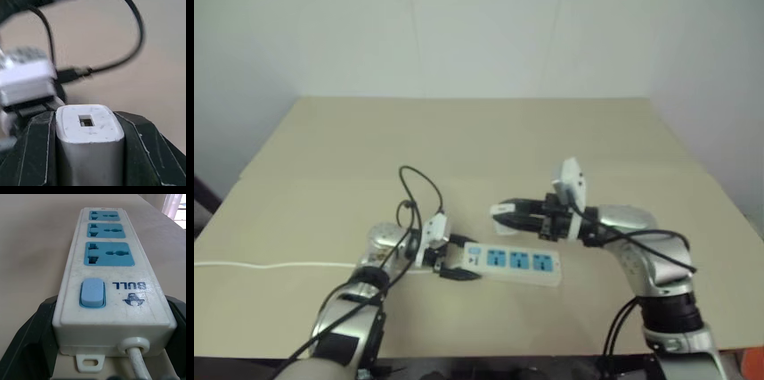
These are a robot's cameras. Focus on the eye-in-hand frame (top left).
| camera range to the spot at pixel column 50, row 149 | 7 centimetres |
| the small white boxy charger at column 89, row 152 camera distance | 8 centimetres |
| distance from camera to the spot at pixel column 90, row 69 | 28 centimetres |
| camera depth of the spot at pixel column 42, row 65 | 19 centimetres |
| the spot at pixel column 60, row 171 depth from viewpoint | 8 centimetres |
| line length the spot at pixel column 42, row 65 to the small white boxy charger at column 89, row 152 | 13 centimetres |
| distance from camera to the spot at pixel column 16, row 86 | 18 centimetres |
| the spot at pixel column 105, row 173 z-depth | 8 centimetres |
